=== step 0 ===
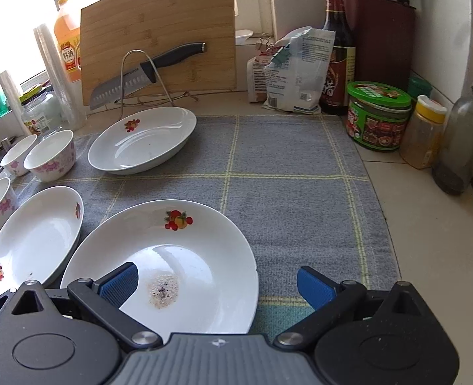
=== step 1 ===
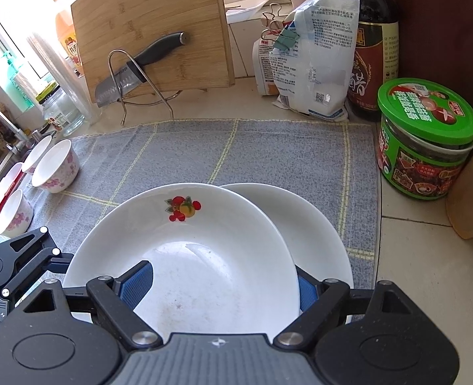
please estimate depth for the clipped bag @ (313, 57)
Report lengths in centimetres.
23.6 centimeters
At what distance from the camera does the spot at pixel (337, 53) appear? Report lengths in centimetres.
21.1 centimeters
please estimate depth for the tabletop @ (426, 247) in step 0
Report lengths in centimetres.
20.7 centimeters
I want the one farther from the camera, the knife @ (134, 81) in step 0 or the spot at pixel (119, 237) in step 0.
the knife @ (134, 81) in step 0
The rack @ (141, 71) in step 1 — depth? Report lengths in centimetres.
32.7 centimeters
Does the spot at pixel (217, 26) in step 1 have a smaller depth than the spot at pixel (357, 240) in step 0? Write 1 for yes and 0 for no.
0
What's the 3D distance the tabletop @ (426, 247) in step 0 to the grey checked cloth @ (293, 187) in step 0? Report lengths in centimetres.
17.4 centimeters
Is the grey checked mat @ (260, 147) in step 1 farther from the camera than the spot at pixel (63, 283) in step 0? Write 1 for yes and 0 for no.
1
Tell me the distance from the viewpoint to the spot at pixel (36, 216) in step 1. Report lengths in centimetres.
36.9 centimeters
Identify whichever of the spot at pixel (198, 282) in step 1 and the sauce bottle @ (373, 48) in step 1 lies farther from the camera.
the sauce bottle @ (373, 48) in step 1
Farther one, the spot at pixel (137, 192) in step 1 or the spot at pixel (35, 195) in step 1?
the spot at pixel (35, 195) in step 1
